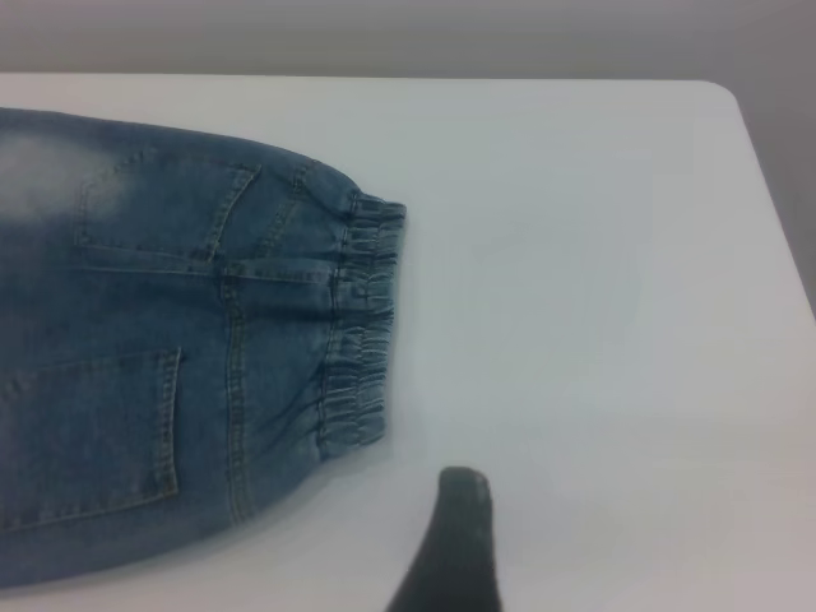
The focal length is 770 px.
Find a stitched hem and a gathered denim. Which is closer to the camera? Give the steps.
Stitched hem: pixel (352, 421), depth ~ 49.3 cm
Gathered denim: pixel (196, 281), depth ~ 55.0 cm
Comparison: 49.3 < 55.0
Answer: stitched hem
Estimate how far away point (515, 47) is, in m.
0.790
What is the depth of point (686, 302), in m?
0.556
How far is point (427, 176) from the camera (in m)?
0.642
